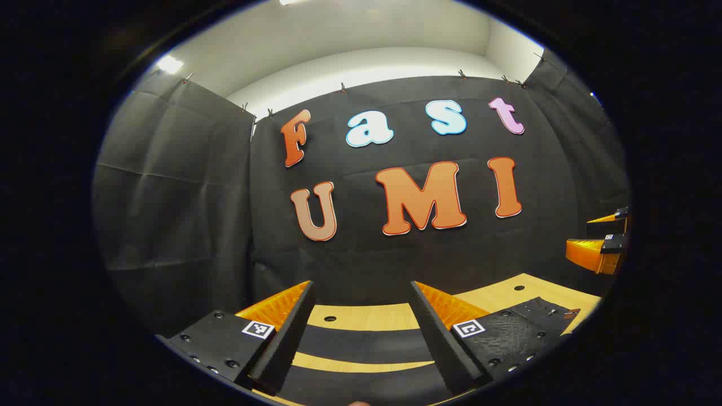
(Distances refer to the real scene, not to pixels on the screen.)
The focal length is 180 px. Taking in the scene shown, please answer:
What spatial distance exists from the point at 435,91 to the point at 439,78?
0.181 m

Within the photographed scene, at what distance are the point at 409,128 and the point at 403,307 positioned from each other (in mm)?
1051

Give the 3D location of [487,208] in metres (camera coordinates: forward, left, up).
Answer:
(0.689, -0.590, -0.013)

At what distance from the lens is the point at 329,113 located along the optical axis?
39.54 inches

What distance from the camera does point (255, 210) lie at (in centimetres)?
111.0

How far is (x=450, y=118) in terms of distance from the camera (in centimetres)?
77.1

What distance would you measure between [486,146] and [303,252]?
47.20 inches

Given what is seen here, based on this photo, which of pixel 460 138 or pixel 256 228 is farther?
pixel 256 228

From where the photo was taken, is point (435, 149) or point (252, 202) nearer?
point (435, 149)

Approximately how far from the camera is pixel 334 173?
3.136 feet

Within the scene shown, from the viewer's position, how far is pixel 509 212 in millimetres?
626

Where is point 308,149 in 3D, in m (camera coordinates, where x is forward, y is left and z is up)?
(1.036, 0.322, 0.404)

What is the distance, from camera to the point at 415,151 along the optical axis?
831 millimetres

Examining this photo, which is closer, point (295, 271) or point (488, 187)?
point (488, 187)

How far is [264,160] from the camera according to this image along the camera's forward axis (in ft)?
3.668

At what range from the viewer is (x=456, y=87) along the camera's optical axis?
75.2 centimetres

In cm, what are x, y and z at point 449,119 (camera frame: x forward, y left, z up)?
(77.5, -47.7, 53.0)

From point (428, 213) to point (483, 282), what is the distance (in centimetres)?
51.3

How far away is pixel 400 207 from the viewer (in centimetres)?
83.4

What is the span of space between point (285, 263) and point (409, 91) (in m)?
1.428

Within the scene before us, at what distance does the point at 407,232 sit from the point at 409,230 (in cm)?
1.2
